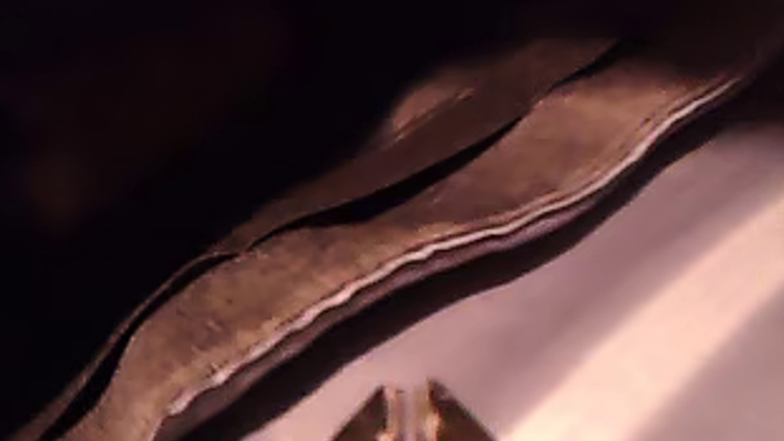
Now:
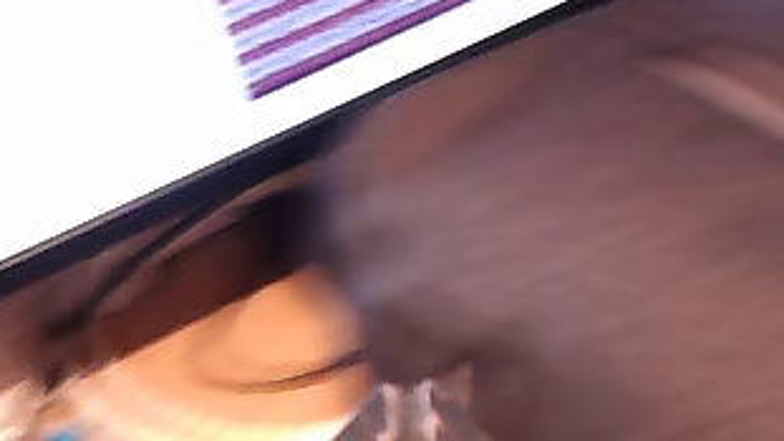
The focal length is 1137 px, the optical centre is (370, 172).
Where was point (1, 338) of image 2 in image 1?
out of view
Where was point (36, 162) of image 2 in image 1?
out of view
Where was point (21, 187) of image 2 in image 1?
out of view
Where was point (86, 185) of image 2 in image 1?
out of view
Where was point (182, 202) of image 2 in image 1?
out of view
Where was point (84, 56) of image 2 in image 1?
out of view
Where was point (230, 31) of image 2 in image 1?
out of view
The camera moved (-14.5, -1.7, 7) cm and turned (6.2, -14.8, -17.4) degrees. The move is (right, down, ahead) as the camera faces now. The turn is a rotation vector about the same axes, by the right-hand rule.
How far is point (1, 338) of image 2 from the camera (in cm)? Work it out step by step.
Same point in image 1: out of view, so can't triangulate
Depth ≈ 58.2 cm
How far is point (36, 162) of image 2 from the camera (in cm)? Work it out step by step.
Same point in image 1: out of view, so can't triangulate
Depth ≈ 47.4 cm
